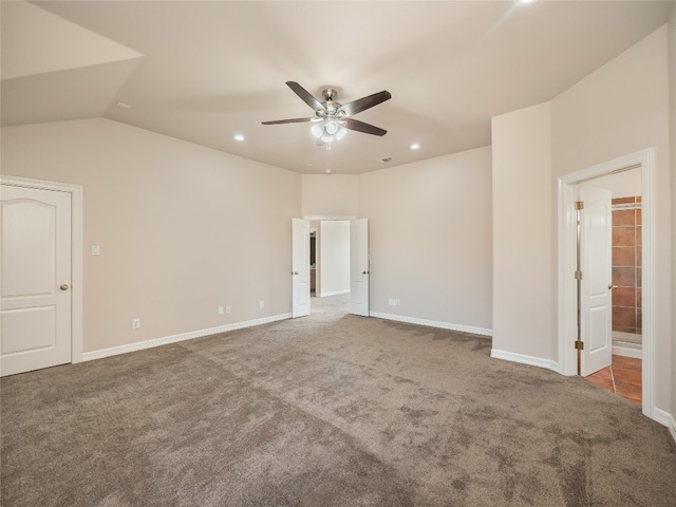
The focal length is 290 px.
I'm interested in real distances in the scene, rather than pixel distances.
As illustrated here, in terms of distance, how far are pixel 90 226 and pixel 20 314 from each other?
1220mm

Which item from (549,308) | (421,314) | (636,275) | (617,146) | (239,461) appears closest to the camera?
(239,461)

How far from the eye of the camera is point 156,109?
3594 millimetres

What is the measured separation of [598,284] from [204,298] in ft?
18.0

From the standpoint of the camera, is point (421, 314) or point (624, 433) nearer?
point (624, 433)

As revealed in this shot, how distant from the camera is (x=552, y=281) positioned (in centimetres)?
340

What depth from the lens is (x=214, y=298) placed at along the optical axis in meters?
5.04

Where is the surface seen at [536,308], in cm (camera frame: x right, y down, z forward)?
(241, 68, 355)

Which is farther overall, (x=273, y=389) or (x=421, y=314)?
(x=421, y=314)

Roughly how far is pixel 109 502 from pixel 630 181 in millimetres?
6435

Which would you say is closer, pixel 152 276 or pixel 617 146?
pixel 617 146

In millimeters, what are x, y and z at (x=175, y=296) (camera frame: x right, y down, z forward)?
(-2541, 670, 4566)

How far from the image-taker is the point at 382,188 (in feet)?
20.4

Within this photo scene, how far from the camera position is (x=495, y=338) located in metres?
3.86

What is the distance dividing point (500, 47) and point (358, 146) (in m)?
2.53

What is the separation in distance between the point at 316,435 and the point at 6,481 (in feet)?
6.24

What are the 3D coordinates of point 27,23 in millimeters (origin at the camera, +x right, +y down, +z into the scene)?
(-2296, -1702, 2158)

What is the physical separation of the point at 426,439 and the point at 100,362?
13.0 ft

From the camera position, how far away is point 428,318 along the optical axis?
557cm

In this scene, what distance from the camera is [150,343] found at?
14.0 ft

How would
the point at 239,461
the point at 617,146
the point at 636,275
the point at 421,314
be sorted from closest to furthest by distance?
the point at 239,461 → the point at 617,146 → the point at 636,275 → the point at 421,314

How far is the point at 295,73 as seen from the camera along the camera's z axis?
2814 mm

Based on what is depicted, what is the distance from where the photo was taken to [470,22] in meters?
2.22
